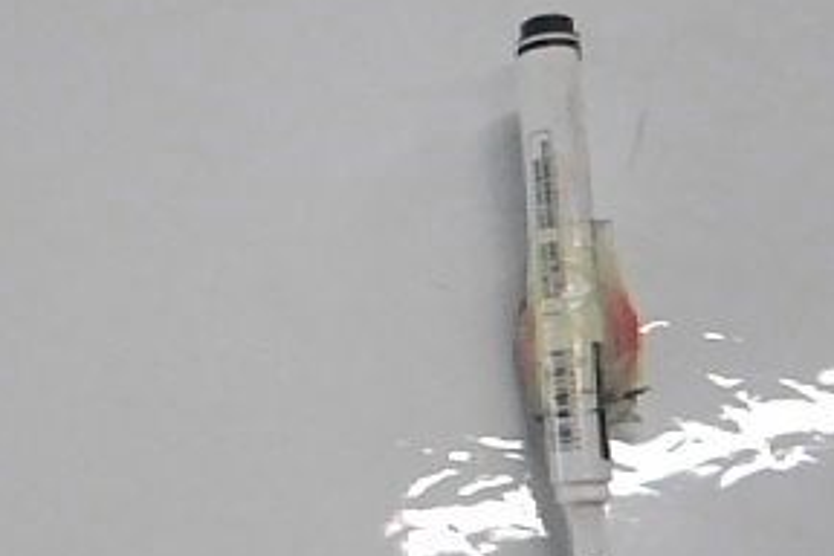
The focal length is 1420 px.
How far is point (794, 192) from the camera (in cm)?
36.1
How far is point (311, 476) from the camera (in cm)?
35.5
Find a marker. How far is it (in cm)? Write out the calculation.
Pixel: (566, 314)
Edges: (524, 307), (599, 304)
Apparent span = √((599 − 524)² + (307 − 304)²) = 75 px
Real span ≈ 1.8 cm
Distance from the camera = focal length × real span ÷ apparent span = 1420 × 1.8 ÷ 75 = 34.1 cm
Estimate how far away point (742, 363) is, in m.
0.356
